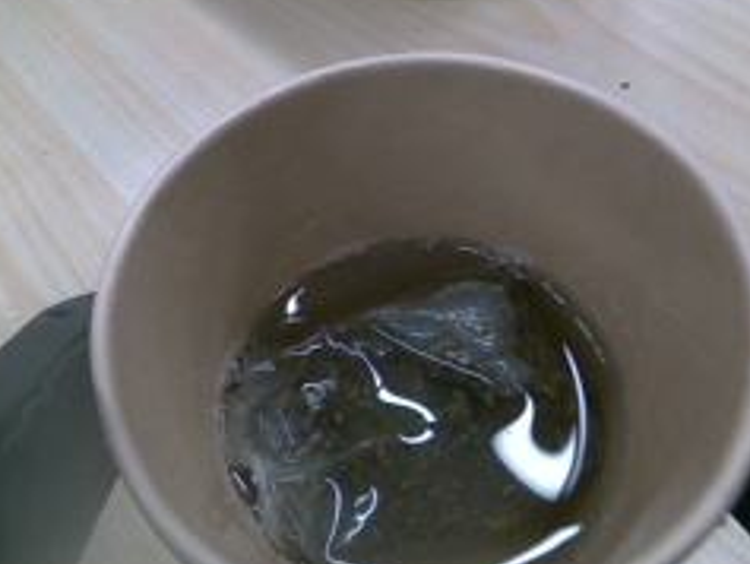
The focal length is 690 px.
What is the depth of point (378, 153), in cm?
9.2
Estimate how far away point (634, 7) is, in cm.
21.5
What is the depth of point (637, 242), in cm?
8.3
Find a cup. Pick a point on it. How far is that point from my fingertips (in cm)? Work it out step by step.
Where the fingertips would meet: at (391, 334), depth ≈ 11.2 cm
Cup: at (416, 147), depth ≈ 9.1 cm
Ahead = object depth − fingertip depth = 9.1 − 11.2 = -2.1 cm
Right of the fingertips ≈ 0.2 cm
Down from the fingertips ≈ -2.6 cm
Total distance = √(ahead² + right² + down²) = √((-2.1)² + 0.2² + (-2.6)²) = 3.3 cm
